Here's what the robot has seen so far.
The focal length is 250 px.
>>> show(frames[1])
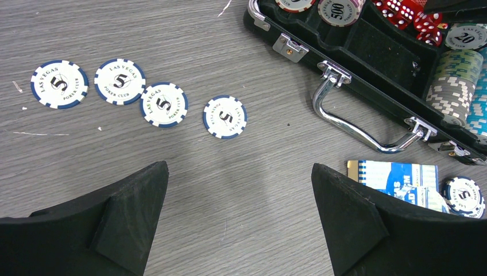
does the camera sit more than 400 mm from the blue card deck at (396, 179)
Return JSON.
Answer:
{"result": false}
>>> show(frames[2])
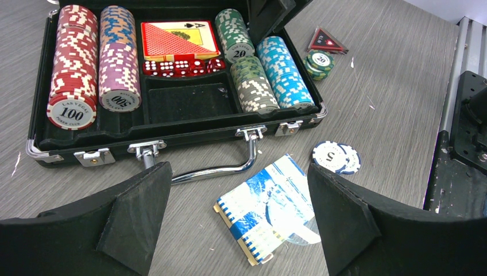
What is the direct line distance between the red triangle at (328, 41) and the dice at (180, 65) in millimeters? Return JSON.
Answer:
{"result_mm": 246}
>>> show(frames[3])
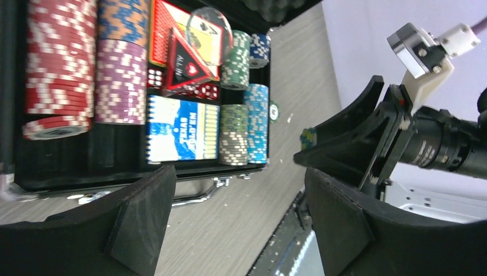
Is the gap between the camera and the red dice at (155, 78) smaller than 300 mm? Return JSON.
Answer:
{"result": true}
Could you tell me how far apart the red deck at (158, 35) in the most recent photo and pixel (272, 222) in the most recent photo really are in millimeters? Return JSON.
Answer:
{"result_mm": 357}
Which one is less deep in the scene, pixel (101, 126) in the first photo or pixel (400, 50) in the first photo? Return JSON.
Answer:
{"result": "pixel (101, 126) in the first photo"}
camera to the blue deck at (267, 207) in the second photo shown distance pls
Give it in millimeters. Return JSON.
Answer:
{"result_mm": 229}
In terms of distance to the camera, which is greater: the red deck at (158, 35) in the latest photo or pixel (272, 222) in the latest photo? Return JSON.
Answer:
{"result": "pixel (272, 222) in the latest photo"}
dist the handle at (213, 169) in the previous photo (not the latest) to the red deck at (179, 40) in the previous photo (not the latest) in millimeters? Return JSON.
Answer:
{"result_mm": 175}
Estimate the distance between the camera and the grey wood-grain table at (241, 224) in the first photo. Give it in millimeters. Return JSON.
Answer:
{"result_mm": 219}
